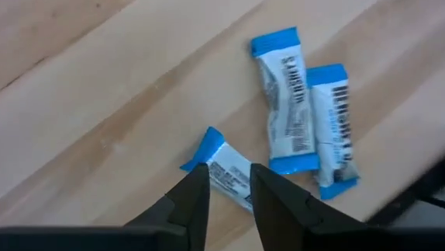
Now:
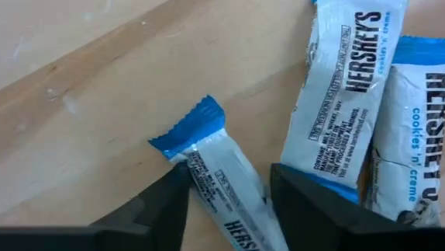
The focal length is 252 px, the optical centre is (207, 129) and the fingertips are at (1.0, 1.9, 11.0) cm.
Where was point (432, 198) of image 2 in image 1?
[349, 159]
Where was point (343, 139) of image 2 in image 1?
[301, 129]
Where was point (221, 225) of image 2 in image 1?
[241, 200]
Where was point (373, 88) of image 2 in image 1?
[306, 100]
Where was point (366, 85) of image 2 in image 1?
[302, 97]
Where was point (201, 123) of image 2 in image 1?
[211, 144]
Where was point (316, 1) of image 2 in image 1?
[259, 56]
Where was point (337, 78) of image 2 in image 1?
[289, 98]
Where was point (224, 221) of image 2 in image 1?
[243, 196]
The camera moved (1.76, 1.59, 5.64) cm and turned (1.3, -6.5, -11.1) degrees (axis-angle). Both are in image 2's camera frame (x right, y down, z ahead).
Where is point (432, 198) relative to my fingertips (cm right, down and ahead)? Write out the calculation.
Same point in image 1: (349, 159)
Lens distortion: small
With the camera's turn undone = (349, 159) rotated by (-1.3, 6.5, 11.1) degrees = (380, 199)
Parallax in x = 380 - 432 = -52 px
Pixels from centre = 380 - 207 = 173 px
Depth = (focal length × move right - pixels from centre × move ahead) / parallax = (252 × 1.76 - 173 × 5.64) / (-52) = (443.52 - 975.72) / (-52) = -532.2 / (-52) = 10.2 cm
Right of the camera = (x - centre x) × depth / focal length = (432 - 207) × 10.2 / 252 = 9.1 cm
Down from the camera = (y - centre y) × depth / focal length = (198 - 129) × 10.2 / 252 = 2.8 cm
From the fingertips = (right, down, depth) - fingertips = (9.1, 2.8, 10.2) - (1.0, 1.9, 11.0) = (8.1, 0.9, -0.8) cm
Between the fingers? no
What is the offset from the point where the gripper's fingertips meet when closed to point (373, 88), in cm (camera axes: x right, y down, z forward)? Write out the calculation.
Same point in image 1: (306, 100)
Lens distortion: small
With the camera's turn undone = (306, 100) rotated by (-1.3, 6.5, 11.1) degrees = (344, 128)
Parallax in y = 128 - 88 = 40 px
Pixels from centre = 128 - 129 = -1 px
Depth = (focal length × move down - pixels from centre × move ahead) / parallax = (252 × 1.59 - (-1) × 5.64) / 40 = (400.68 - (-5.64)) / 40 = 406.32 / 40 = 10.2 cm
Right of the camera = (x - centre x) × depth / focal length = (373 - 207) × 10.2 / 252 = 6.7 cm
Down from the camera = (y - centre y) × depth / focal length = (88 - 129) × 10.2 / 252 = -1.7 cm
From the fingertips = (right, down, depth) - fingertips = (6.7, -1.7, 10.2) - (1.0, 1.9, 11.0) = (5.7, -3.6, -0.8) cm
Between the fingers? no
